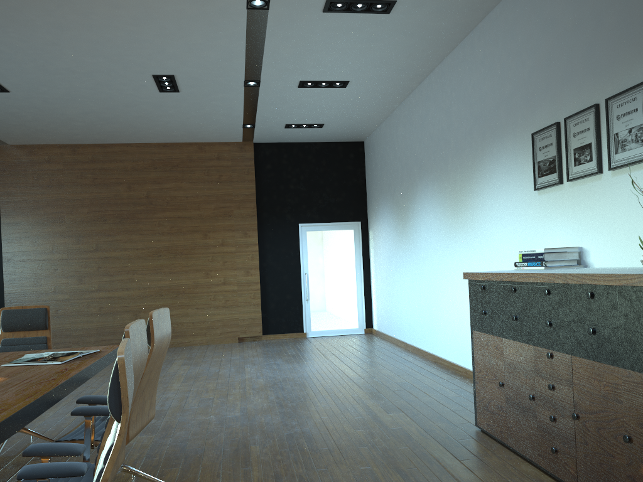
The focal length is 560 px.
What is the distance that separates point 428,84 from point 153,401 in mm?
5385

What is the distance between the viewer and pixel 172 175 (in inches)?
398

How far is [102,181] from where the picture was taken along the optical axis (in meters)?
9.92

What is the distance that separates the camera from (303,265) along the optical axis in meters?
10.5

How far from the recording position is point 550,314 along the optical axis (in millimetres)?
3248

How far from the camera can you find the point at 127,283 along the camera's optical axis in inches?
393

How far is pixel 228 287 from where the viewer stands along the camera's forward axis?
33.6 feet

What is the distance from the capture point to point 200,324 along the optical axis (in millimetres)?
10163

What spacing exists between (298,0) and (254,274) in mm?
6003

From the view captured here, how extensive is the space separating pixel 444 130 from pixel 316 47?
1.82 m

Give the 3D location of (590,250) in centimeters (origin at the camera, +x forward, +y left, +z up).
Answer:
(403, -195, 12)

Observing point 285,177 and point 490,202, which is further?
point 285,177

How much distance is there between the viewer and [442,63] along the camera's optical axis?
6.64m

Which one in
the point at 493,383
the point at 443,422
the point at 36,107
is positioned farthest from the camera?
the point at 36,107

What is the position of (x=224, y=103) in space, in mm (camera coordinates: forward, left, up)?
(7920, 1381, 2319)

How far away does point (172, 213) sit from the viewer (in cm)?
1010

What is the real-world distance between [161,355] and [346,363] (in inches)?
175

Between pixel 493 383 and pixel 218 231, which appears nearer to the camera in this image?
pixel 493 383

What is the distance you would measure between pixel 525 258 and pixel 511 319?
0.81 metres

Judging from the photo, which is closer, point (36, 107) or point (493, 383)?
point (493, 383)

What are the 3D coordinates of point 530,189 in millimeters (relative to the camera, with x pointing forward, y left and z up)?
(4805, -1804, 670)

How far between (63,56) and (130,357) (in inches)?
209

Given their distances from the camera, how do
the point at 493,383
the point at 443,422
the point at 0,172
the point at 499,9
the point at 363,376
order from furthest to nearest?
the point at 0,172, the point at 363,376, the point at 499,9, the point at 443,422, the point at 493,383
